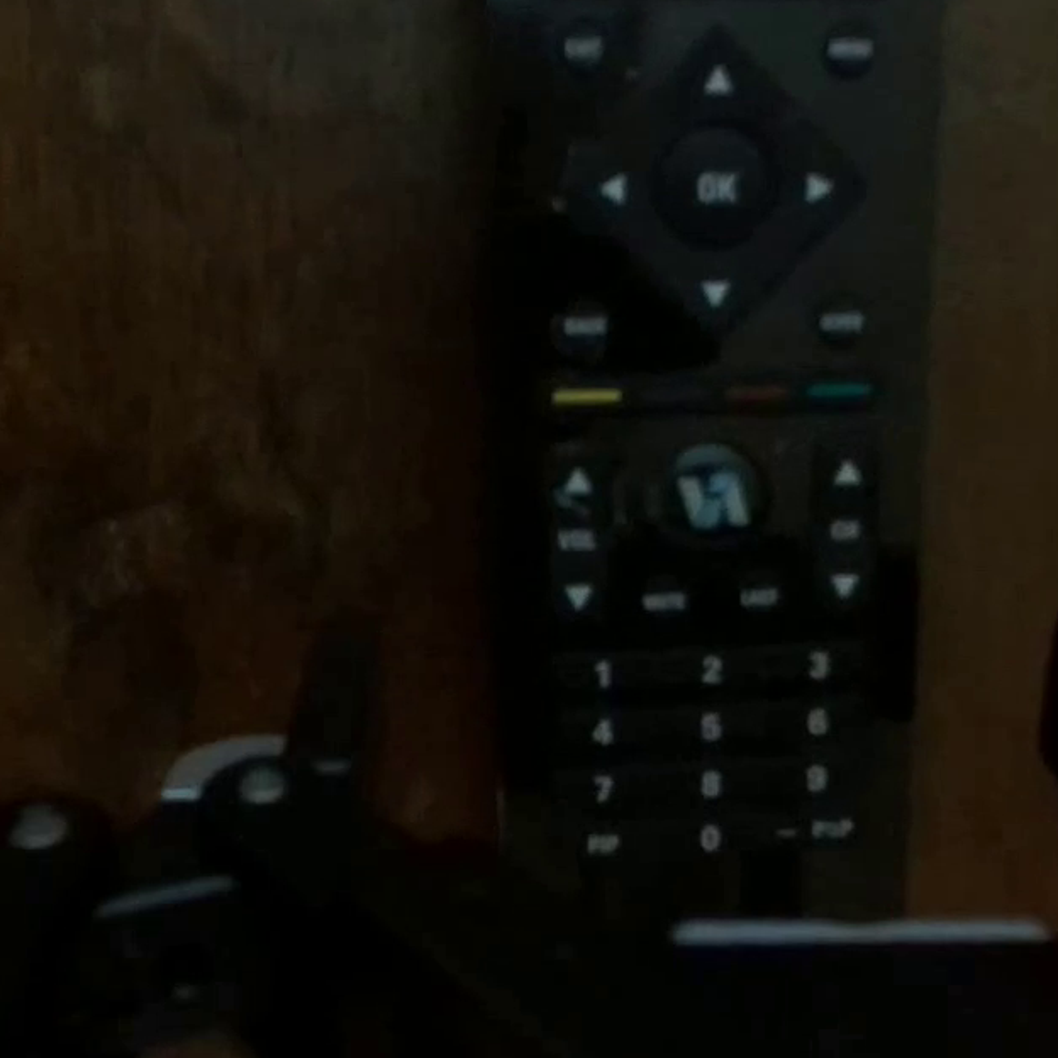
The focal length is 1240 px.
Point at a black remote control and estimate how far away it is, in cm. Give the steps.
Pixel: (709, 2)
Edges: (490, 393), (923, 393)
Size in pixels = 923 - 490 = 433 px
Real size ≈ 5.4 cm
Depth = focal length × real size / size in pixels = 1240 × 5.4 / 433 = 15.5 cm
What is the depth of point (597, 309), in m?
0.150
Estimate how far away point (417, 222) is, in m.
0.171
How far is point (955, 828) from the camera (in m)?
0.194
